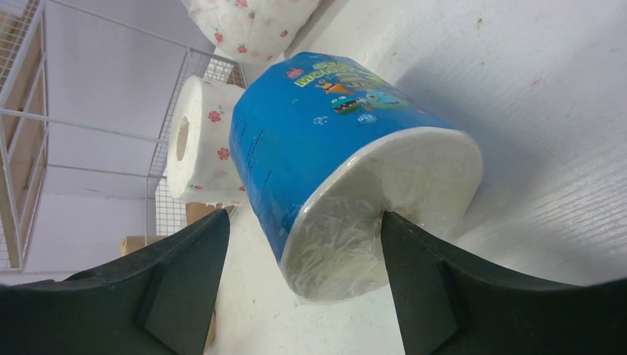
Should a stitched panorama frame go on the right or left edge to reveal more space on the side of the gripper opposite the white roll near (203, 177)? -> Right.
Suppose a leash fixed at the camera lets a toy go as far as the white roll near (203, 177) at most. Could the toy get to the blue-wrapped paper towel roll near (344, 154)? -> Yes.
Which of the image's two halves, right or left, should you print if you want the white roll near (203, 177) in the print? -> Left.
